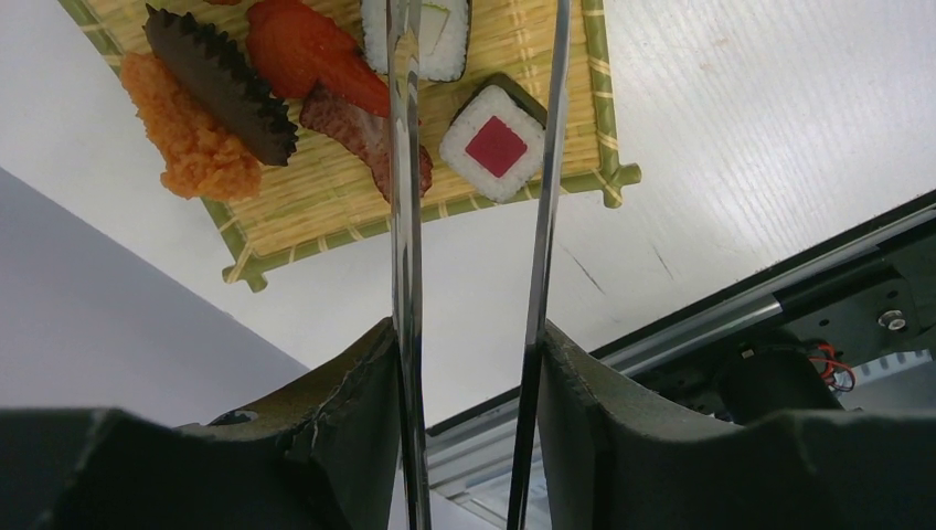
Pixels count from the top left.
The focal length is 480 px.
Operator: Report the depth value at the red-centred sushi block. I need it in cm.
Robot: 20.6 cm
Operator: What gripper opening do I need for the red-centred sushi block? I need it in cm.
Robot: 4.2 cm
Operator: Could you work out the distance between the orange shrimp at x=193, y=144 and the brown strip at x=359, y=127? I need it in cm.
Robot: 7.0 cm
